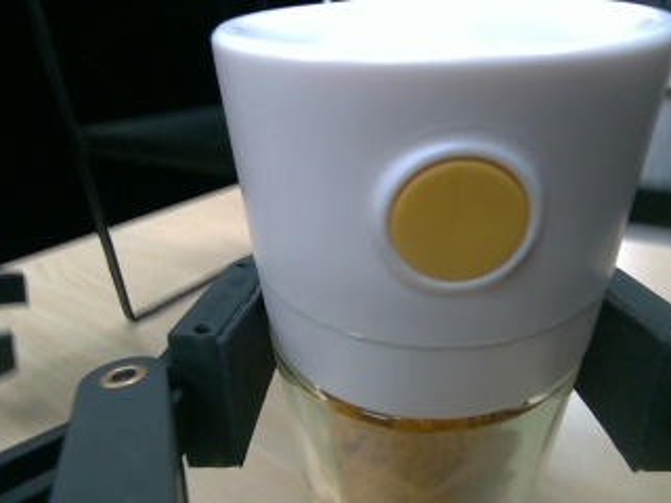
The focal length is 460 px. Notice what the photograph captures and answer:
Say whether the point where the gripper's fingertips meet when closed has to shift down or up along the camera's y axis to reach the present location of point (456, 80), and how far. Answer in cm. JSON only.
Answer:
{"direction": "up", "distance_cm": 2.4}

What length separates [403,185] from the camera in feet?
0.17

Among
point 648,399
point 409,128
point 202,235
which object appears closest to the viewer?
point 409,128

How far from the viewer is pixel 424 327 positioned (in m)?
0.06

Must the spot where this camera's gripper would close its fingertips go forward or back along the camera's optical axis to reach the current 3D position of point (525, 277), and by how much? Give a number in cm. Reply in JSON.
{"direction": "back", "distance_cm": 5.2}

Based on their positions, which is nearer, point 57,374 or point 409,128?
point 409,128

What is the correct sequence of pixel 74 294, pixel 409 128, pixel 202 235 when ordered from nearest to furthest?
pixel 409 128
pixel 74 294
pixel 202 235

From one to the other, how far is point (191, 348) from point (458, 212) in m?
0.05

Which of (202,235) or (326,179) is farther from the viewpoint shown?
(202,235)

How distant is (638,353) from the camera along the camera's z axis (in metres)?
0.07

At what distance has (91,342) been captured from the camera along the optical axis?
0.39 m

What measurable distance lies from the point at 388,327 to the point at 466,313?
11 millimetres

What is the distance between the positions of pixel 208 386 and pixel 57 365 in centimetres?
34.7

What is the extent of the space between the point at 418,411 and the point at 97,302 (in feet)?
1.45

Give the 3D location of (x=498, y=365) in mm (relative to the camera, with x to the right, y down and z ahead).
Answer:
(24, 17, 65)

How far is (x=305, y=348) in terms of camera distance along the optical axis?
7.2cm

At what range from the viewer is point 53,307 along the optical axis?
0.44m

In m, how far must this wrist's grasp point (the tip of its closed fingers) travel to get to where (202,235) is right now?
0.50

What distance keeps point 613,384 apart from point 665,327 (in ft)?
0.05

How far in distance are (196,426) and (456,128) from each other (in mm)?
63

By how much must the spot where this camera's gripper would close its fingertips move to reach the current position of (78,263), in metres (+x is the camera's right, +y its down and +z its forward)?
(-0.301, 0.006, 0.418)

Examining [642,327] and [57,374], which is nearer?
[642,327]

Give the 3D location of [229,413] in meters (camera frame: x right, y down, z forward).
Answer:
(-0.017, 0.027, 0.077)

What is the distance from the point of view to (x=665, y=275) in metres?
0.40

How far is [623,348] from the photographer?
0.08 metres

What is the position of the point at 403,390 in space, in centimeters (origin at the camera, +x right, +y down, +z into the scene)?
(1.0, 2.1, 6.7)

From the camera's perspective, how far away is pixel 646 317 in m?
0.07
